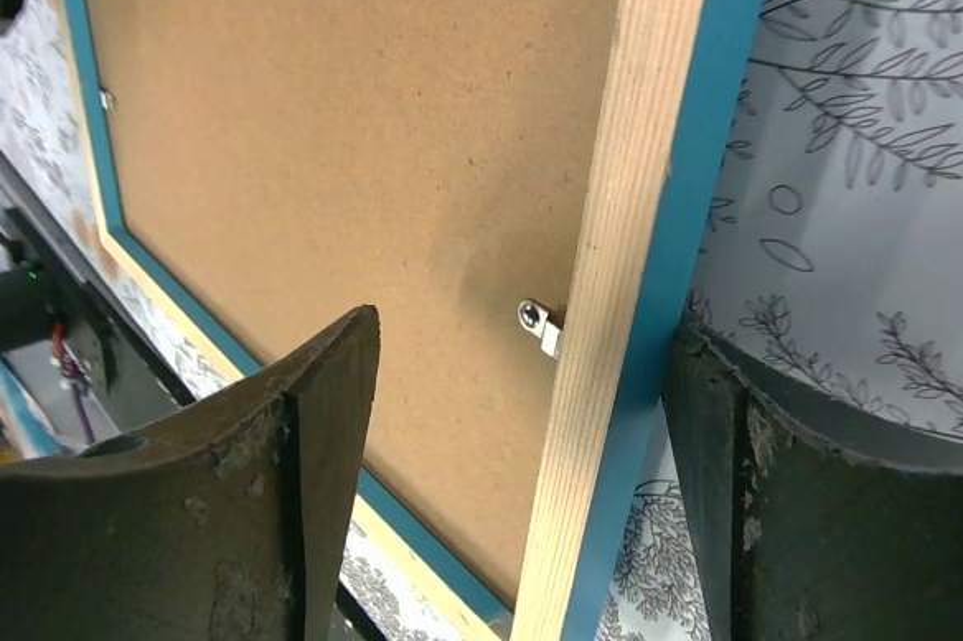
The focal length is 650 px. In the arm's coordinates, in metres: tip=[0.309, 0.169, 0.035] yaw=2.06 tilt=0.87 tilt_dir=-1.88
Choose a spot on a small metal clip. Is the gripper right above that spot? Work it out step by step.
Small metal clip: pixel (543, 325)
Where the gripper would land: (558, 302)
Error right in the picture ≈ -0.004 m
Error up in the picture ≈ -0.008 m
Picture right, in the arm's axes = (cos(yaw), sin(yaw)) = (cos(2.06), sin(2.06)) = (-0.470, 0.883)
Picture up, in the arm's axes = (-sin(yaw), cos(yaw)) = (-0.883, -0.470)
Move = error right · picture right + error up · picture up = -0.004 · (-0.470, 0.883) + (-0.008) · (-0.883, -0.470) = (0.009, 0.000) m
New position = tip + move = (0.309, 0.169) + (0.009, 0.000) = (0.318, 0.169) m
Length of the move = √(0.009² + 0.000²) = 0.009 m
Lined up (within 0.02 m)? 0.009 < 0.02, so yes
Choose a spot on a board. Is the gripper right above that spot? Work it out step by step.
Board: pixel (330, 65)
Where the gripper would land: (558, 302)
Error right in the picture ≈ -0.087 m
Error up in the picture ≈ 0.056 m
Picture right, in the arm's axes = (cos(yaw), sin(yaw)) = (cos(2.06), sin(2.06)) = (-0.470, 0.883)
Picture up, in the arm's axes = (-sin(yaw), cos(yaw)) = (-0.883, -0.470)
Move = error right · picture right + error up · picture up = -0.087 · (-0.470, 0.883) + 0.056 · (-0.883, -0.470) = (-0.009, -0.103) m
New position = tip + move = (0.309, 0.169) + (-0.009, -0.103) = (0.300, 0.066) m
Length of the move = √((-0.009)² + (-0.103)²) = 0.103 m
Lined up (within 0.02 m)? 0.103 ≥ 0.02, so no
